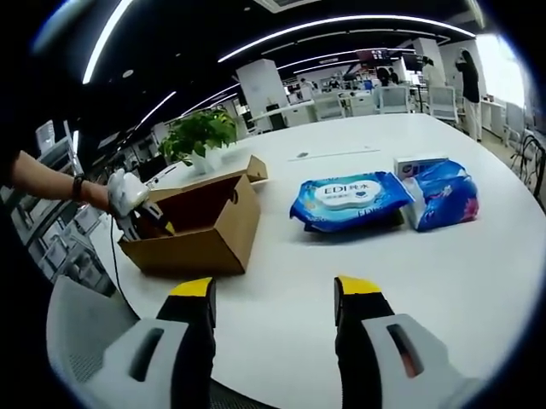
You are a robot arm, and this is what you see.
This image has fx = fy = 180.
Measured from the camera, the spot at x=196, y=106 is 4.97 m away.
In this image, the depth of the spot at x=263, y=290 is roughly 0.21 m.
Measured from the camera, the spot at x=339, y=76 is 4.74 m away.
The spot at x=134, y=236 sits 0.28 m from the camera.
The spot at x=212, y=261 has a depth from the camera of 0.24 m.
